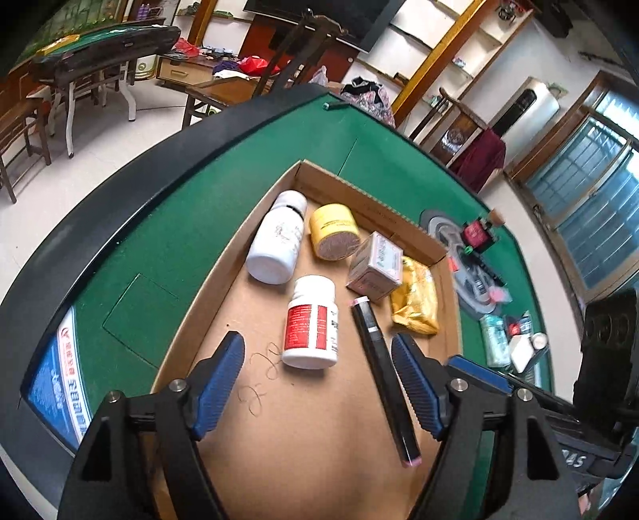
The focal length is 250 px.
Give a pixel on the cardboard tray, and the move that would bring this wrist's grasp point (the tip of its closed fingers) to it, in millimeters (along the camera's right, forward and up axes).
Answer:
[224, 288], offset (-63, 26, 22)

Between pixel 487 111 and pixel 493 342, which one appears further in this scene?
pixel 487 111

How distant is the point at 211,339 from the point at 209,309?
0.070 feet

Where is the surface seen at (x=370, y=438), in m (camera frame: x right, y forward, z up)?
(0.038, 0.148, -0.124)

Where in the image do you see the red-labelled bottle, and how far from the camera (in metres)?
(310, 328), 0.137 metres

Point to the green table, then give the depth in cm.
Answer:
(168, 240), 16.5 cm

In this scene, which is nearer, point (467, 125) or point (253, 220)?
point (253, 220)

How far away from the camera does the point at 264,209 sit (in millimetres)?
185

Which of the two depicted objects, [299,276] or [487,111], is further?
[487,111]

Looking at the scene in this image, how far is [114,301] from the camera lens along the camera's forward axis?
0.123 m

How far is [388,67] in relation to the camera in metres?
1.512

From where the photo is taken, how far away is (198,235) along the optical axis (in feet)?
0.589

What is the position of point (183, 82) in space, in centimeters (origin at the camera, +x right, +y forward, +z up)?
(-121.3, 148.0, 168.5)

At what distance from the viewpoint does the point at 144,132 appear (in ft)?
3.789

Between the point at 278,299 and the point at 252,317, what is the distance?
0.025m

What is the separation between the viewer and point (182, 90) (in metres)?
1.562

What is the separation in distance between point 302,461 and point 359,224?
0.762ft

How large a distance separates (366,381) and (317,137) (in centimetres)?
35.7

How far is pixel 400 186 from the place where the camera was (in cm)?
39.6

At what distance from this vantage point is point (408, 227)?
0.257 m
